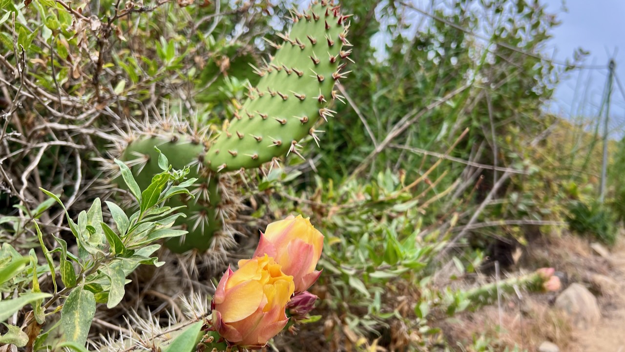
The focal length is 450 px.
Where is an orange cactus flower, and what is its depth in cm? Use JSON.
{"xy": [252, 303], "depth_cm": 36.0}
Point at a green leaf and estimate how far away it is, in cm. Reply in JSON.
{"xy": [46, 255], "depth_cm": 36.0}
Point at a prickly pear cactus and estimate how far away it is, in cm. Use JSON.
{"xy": [200, 189], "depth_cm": 58.7}
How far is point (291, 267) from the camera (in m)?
0.398
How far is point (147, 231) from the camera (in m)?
0.388
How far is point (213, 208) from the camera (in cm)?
61.7
